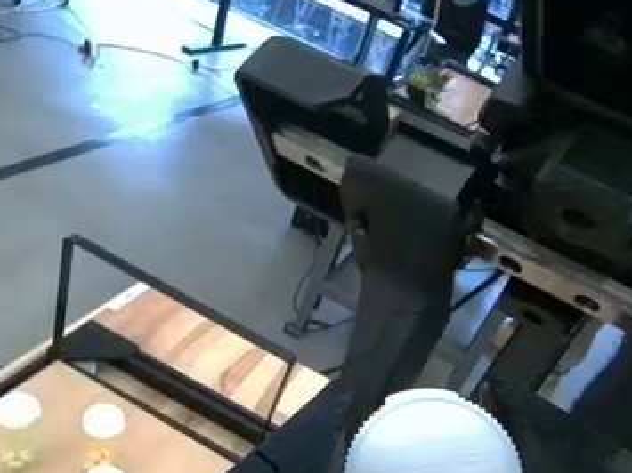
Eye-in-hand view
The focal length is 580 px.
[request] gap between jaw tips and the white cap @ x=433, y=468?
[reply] 28 mm
